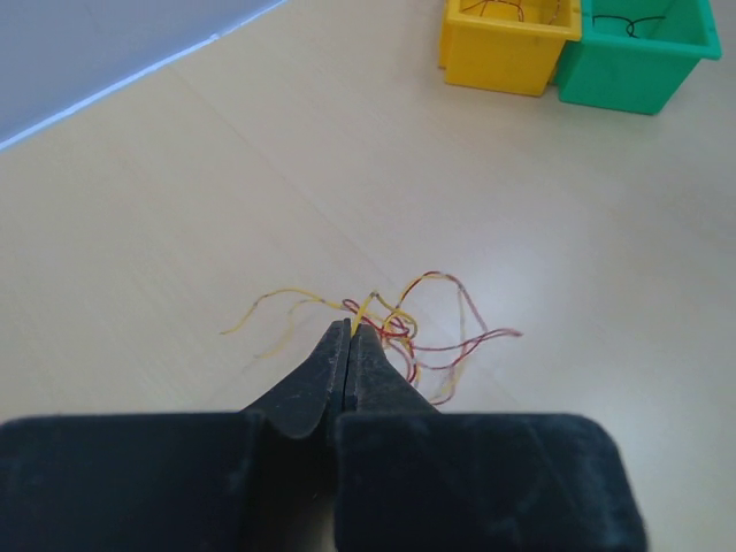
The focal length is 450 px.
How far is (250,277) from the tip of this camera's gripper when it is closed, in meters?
0.238

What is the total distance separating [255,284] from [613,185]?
33.9cm

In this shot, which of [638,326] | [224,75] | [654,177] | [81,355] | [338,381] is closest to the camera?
[338,381]

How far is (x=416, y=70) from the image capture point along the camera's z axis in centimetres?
47.6

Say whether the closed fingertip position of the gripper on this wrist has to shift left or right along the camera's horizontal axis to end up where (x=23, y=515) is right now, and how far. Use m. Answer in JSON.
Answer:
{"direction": "left", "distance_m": 0.017}

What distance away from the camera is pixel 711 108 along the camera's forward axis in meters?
0.466

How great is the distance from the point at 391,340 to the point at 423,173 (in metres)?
0.166

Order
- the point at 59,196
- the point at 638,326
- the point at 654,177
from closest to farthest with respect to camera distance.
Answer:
the point at 638,326 < the point at 59,196 < the point at 654,177

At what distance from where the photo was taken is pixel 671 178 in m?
0.426

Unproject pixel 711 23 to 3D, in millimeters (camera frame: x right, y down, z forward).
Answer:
(307, -234, 403)

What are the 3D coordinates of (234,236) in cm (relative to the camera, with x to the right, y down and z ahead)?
(-11.7, -3.9, 38.4)

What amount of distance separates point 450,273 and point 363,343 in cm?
26.4

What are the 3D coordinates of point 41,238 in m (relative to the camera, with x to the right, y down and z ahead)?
(-0.280, -0.037, 0.378)

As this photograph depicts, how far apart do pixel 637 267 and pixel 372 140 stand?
0.866 ft

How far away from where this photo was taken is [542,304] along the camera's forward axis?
36.5cm

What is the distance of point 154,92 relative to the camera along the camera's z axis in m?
0.453

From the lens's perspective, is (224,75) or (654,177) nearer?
(654,177)

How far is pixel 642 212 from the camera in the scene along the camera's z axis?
408 millimetres

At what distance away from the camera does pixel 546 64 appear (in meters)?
0.429

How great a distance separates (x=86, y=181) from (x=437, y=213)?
31.8 centimetres

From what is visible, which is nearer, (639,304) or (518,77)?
(639,304)

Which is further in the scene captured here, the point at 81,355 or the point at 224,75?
the point at 224,75

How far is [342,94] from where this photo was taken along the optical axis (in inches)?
18.05

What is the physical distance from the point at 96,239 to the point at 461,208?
12.49 inches

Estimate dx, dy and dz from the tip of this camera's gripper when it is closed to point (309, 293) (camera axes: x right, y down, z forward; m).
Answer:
(-0.044, -0.007, 0.214)

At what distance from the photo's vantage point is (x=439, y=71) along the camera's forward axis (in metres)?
0.477

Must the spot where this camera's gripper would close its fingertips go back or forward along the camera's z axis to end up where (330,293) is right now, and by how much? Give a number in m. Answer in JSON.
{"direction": "forward", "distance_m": 0.214}
